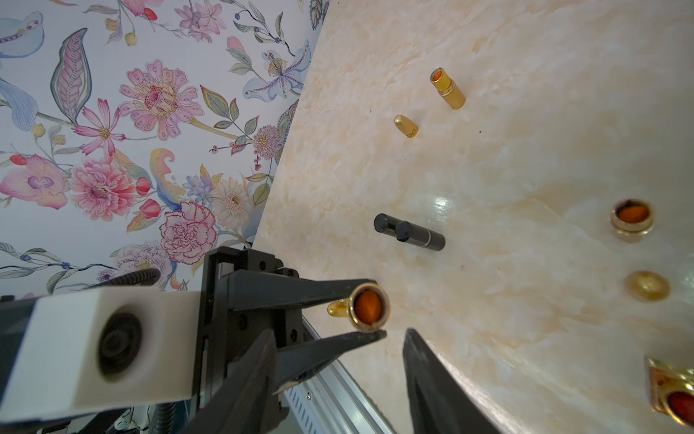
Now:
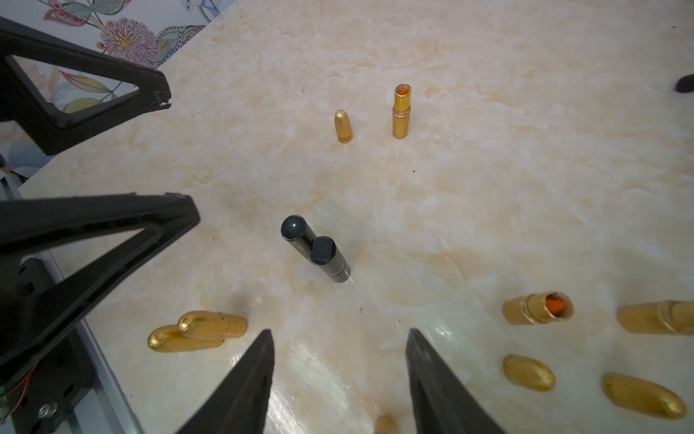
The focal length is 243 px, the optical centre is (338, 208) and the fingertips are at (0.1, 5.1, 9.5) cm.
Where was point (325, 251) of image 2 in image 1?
[402, 231]
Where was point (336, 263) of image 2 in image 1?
[423, 237]
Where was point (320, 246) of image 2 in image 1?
[399, 229]
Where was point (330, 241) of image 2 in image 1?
[406, 224]
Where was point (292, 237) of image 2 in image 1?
[381, 229]
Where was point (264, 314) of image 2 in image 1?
[392, 287]
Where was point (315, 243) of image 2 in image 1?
[396, 228]
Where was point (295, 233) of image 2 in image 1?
[382, 225]
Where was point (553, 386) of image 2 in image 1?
[669, 292]
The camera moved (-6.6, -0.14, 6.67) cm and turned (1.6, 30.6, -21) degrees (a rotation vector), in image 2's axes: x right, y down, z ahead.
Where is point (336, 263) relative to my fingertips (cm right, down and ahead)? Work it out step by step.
In image 1: (423, 237)
Lens distortion: small
With the camera's turn undone = (423, 237) rotated by (-1.6, -30.6, 21) degrees = (275, 247)
Parallax in x = 275 − 336 = -61 px
Pixels from centre = 275 − 338 = -63 px
Depth = (focal length × move right − pixels from centre × move ahead) / parallax = (243 × (-6.6) − (-63) × 6.67) / (-61) = (-1603.8 − (-420.21)) / (-61) = -1183.59 / (-61) = 19.4 cm
Right of the camera ≈ -0.2 cm
Down from the camera ≈ 4.1 cm
From the fingertips = (right, down, depth) − fingertips = (-0.2, 4.1, 19.4) − (0.1, 5.1, 9.5) = (-0.3, -1.0, 9.9) cm
Between the fingers? no
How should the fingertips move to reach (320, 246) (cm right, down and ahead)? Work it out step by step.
In image 1: (399, 229)
Lens distortion: small
With the camera's turn undone = (399, 229) rotated by (-1.6, -30.6, 21) degrees = (256, 233)
Parallax in x = 256 − 320 = -64 px
Pixels from centre = 256 − 338 = -82 px
Depth = (focal length × move right − pixels from centre × move ahead) / parallax = (243 × (-6.6) − (-82) × 6.67) / (-64) = (-1603.8 − (-546.94)) / (-64) = -1056.86 / (-64) = 16.5 cm
Right of the camera ≈ -1.2 cm
Down from the camera ≈ 2.4 cm
From the fingertips = (right, down, depth) − fingertips = (-1.2, 2.4, 16.5) − (0.1, 5.1, 9.5) = (-1.3, -2.7, 7.0) cm
Between the fingers? no
